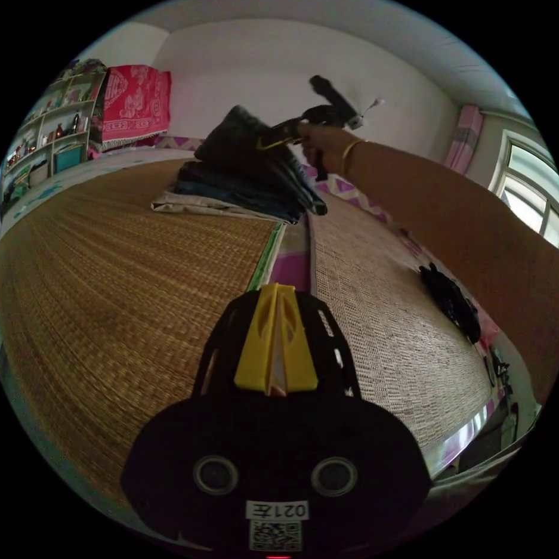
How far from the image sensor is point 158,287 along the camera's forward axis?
0.204 meters

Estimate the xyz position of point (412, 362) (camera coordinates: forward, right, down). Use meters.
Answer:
(0.272, 0.293, 0.180)

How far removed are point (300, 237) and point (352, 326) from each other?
1.019 feet

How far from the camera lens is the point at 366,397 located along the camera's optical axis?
0.193 metres

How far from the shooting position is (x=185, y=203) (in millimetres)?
341

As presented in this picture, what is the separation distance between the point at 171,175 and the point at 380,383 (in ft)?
3.193

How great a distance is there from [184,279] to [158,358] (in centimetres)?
12.3

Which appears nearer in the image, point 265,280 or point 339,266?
point 265,280

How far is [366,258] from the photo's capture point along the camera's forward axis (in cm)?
56.1

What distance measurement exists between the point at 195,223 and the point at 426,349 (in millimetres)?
658

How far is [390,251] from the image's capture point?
2.591ft

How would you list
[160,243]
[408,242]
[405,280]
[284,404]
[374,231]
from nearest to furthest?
[284,404] → [160,243] → [405,280] → [374,231] → [408,242]

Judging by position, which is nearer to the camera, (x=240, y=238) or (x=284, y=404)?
(x=284, y=404)

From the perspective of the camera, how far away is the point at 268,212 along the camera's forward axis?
457 millimetres

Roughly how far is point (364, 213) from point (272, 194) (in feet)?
4.504

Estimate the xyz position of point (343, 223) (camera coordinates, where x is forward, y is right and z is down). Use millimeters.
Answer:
(803, 327, -290)

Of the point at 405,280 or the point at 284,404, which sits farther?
the point at 405,280

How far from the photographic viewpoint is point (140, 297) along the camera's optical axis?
18.1 centimetres

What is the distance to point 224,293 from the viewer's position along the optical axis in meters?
0.239

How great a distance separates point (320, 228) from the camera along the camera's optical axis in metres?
0.593

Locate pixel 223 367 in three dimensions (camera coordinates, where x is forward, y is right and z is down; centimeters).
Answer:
(6.5, -2.5, 3.8)

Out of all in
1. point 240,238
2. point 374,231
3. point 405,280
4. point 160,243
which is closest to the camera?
point 160,243

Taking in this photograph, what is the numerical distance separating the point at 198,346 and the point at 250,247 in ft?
0.731
